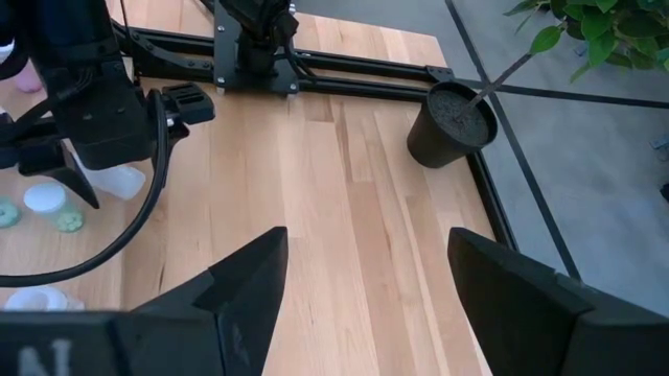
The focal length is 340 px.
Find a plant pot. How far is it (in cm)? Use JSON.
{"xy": [435, 142], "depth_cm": 50.8}
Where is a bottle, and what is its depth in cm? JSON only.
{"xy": [45, 197], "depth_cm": 27.5}
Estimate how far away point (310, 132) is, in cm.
53.0
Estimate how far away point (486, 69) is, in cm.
236.6
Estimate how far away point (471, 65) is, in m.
2.340
